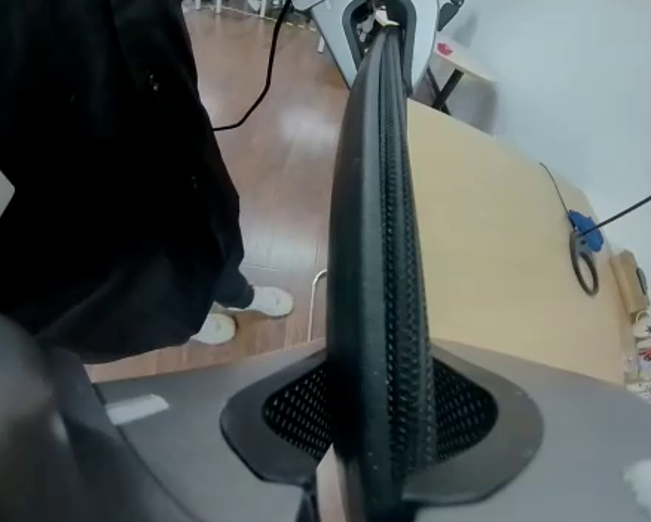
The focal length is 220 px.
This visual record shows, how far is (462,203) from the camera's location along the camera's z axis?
0.37 m

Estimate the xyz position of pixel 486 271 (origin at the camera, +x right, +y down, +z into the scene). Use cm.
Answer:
(27.2, 2.6, 32.0)

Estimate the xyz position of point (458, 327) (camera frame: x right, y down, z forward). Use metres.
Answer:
(0.182, 0.102, 0.278)

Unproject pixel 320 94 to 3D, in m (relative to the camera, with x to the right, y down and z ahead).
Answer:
(-0.112, -1.388, 1.610)

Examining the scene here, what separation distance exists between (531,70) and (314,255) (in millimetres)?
1889

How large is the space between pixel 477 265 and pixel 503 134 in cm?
156.0

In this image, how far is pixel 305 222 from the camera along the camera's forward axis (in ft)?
3.87

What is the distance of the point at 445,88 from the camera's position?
1215 millimetres

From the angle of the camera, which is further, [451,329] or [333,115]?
[333,115]

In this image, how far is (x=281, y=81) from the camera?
1.59 m

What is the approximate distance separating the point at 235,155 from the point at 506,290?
56.29 inches

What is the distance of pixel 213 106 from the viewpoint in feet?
4.41

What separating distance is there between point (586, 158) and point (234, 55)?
283.9cm

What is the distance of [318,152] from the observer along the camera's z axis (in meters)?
1.37

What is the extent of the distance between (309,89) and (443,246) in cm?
194.9

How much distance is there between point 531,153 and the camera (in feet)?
2.91

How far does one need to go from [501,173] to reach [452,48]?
4.474 feet

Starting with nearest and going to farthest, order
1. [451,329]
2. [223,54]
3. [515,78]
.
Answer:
[451,329] < [515,78] < [223,54]

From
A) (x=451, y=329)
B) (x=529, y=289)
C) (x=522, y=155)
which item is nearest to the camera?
(x=451, y=329)

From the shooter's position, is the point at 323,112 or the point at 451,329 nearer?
the point at 451,329

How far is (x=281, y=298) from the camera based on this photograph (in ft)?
3.38

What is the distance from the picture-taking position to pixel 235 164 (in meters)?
1.22
